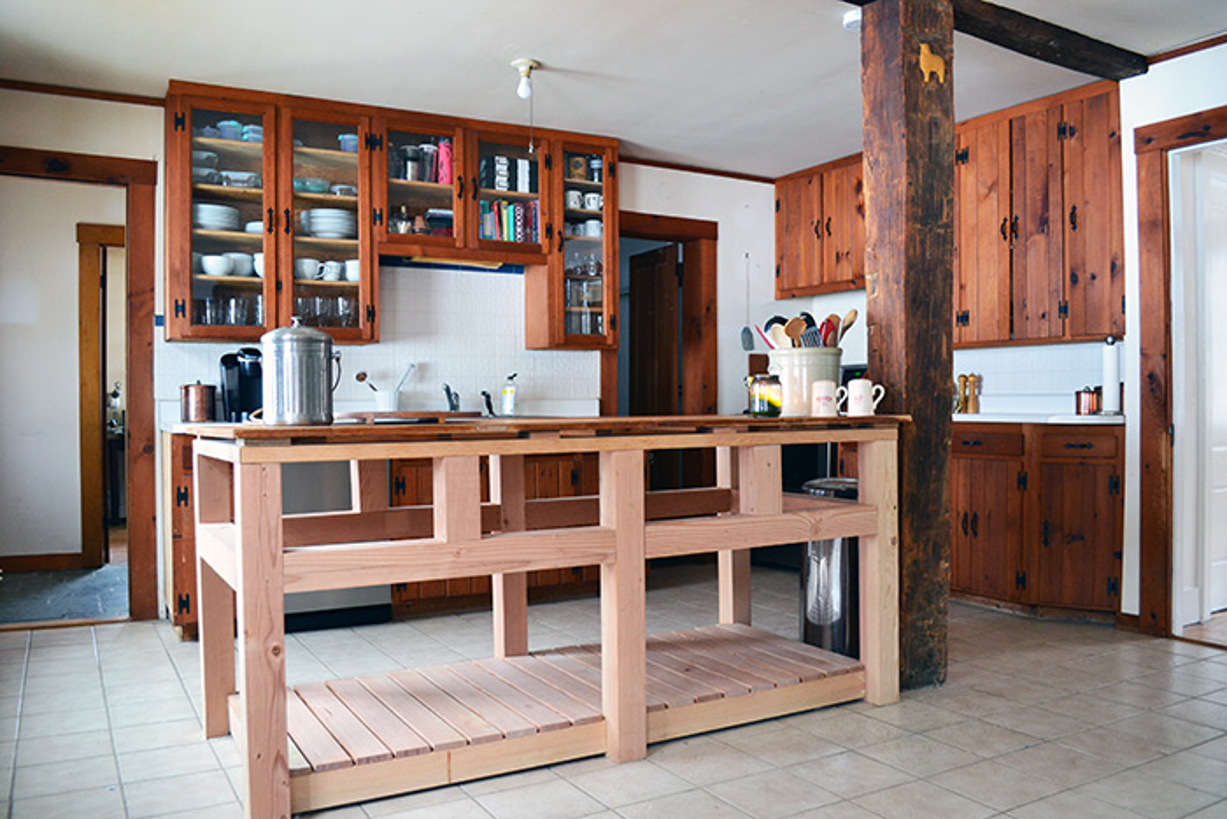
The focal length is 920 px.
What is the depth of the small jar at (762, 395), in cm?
315.2
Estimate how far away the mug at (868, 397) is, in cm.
297.3
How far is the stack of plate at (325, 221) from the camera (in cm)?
461.3
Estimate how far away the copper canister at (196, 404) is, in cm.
422.3
